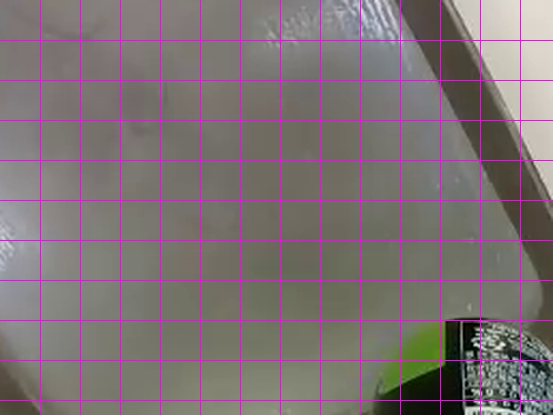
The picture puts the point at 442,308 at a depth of 0.35 metres.
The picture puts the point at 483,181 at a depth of 0.33 metres.
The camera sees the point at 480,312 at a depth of 0.35 metres.
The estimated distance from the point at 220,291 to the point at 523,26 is 0.18 metres.
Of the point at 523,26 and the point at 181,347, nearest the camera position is the point at 523,26.
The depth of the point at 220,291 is 0.35 metres.
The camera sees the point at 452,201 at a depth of 0.33 metres.
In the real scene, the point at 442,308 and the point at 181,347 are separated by 0.12 metres, point to point.
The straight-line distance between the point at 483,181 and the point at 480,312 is 0.06 metres.
